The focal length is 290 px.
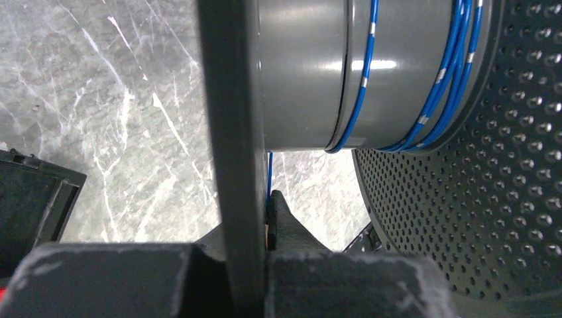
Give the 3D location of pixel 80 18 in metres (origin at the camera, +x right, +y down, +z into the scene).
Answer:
(-0.259, -0.184, 0.366)

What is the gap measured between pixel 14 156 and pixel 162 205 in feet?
0.585

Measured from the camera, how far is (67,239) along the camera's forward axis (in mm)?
342

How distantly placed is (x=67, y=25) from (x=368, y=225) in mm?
646

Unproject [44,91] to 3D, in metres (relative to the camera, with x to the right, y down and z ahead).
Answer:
(-0.283, -0.083, 0.340)

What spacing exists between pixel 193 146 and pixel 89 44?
18.7 centimetres

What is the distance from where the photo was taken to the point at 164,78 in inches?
16.61

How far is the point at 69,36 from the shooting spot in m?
0.357

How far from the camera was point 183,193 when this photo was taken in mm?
427

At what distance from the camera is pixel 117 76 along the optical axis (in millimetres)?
386

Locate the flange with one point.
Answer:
[232, 132]

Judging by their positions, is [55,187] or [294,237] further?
[55,187]

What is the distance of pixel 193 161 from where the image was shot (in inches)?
17.26

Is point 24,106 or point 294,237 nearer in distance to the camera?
point 294,237

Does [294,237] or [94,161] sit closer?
[294,237]

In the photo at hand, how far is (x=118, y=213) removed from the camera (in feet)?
1.232

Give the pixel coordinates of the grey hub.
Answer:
(302,73)

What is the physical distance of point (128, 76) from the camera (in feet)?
1.292

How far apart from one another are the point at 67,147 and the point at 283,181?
1.085ft
